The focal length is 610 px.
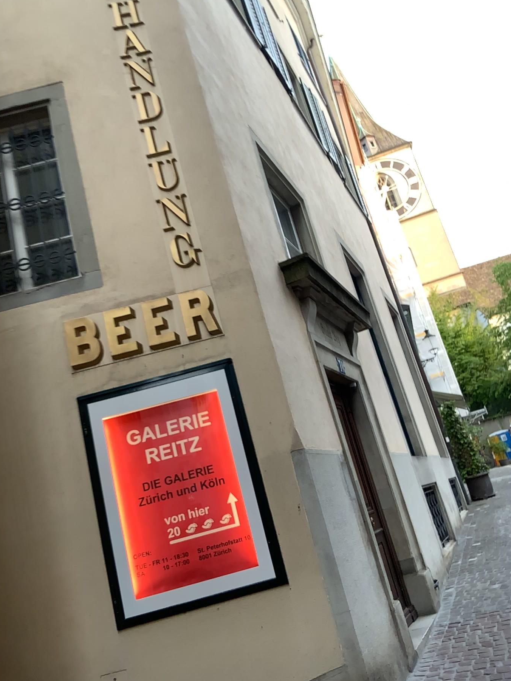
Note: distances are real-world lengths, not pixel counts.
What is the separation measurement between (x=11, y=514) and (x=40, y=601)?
0.56 meters

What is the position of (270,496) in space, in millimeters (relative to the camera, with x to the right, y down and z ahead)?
(90, 975, 3795)

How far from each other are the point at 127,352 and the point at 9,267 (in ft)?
3.84

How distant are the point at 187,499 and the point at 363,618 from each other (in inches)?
53.9

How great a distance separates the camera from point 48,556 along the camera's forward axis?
376 cm

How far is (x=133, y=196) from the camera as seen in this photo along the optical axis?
4.45m

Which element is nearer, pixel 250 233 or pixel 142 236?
pixel 142 236

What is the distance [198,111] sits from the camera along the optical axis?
4782 millimetres

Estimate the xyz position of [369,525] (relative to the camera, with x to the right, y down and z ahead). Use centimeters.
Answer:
(89, 145, 478)

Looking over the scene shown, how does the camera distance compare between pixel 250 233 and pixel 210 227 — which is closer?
pixel 210 227

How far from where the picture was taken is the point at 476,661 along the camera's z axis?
13.6ft

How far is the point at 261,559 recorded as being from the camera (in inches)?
147

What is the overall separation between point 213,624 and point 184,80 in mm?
3997

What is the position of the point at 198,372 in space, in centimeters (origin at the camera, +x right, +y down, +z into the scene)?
(-38, 21, 406)

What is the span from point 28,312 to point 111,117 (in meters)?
1.66

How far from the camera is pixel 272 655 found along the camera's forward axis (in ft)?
11.7

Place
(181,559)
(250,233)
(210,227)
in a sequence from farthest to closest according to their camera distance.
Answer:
(250,233) → (210,227) → (181,559)

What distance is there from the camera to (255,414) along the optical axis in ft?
13.0

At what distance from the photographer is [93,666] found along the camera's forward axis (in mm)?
3568

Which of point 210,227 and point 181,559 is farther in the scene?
point 210,227

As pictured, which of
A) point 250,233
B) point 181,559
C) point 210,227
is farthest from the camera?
point 250,233

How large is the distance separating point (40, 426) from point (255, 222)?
226cm

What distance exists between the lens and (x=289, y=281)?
4.89m
